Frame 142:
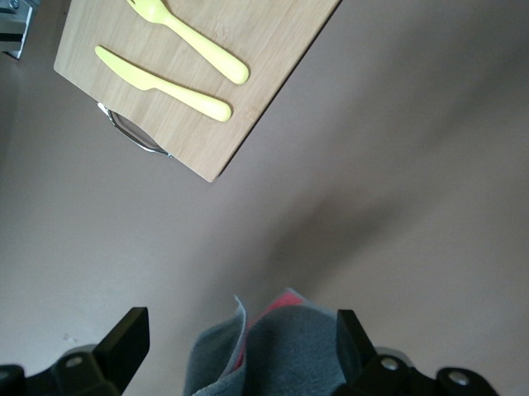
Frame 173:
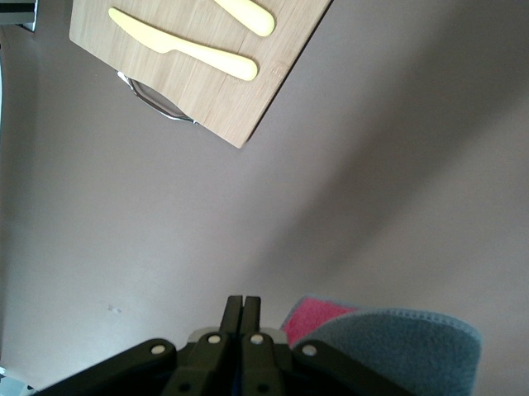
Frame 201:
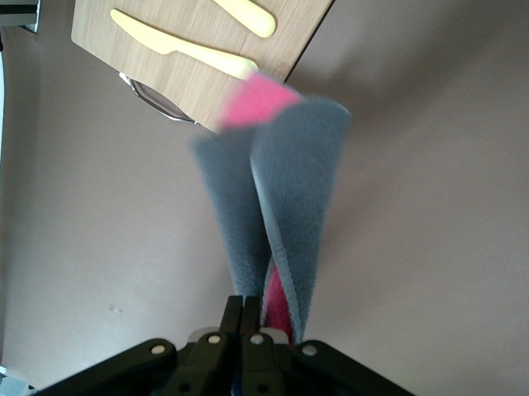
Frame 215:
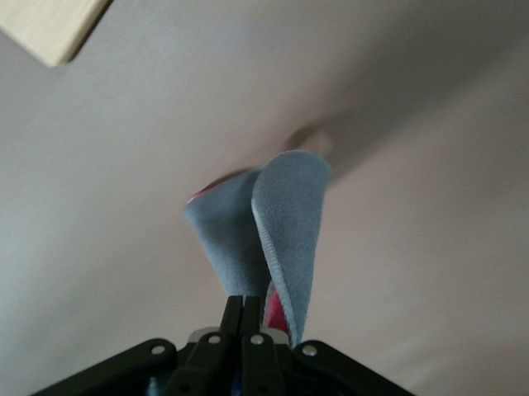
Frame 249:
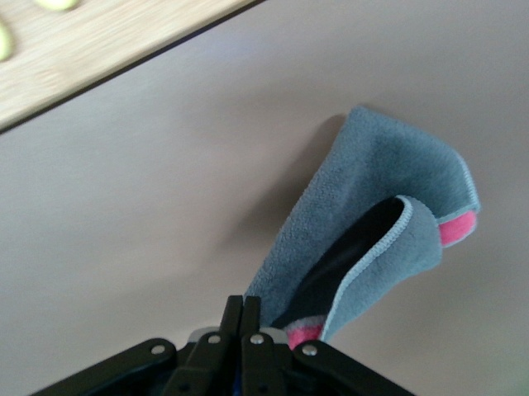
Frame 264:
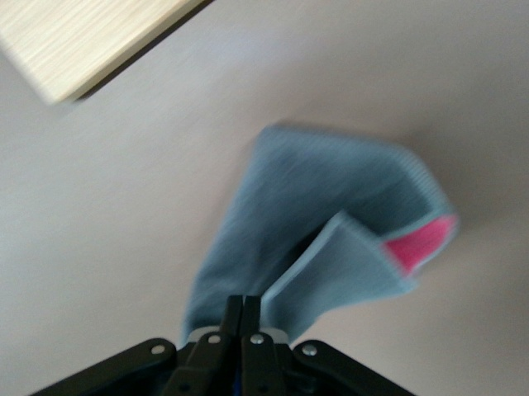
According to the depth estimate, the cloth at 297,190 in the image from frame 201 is 18cm from the camera.
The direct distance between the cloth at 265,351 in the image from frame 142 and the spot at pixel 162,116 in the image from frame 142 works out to 30cm.
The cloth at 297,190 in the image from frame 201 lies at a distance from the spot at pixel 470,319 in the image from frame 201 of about 42cm.
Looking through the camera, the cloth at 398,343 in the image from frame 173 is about 13cm away.
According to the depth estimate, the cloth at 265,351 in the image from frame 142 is 18cm from the camera.
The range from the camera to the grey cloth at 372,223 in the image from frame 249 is 20cm.
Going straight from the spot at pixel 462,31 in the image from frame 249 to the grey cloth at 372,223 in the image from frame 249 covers 14cm.
